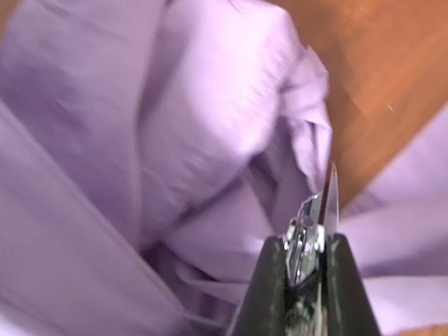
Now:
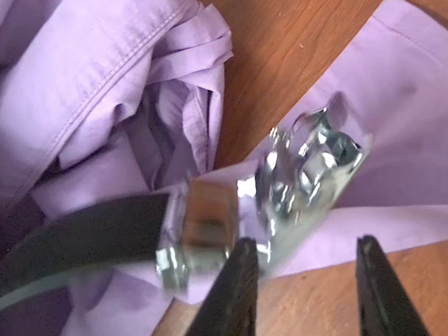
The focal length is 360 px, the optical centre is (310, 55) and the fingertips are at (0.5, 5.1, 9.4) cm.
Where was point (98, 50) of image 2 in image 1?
[236, 91]
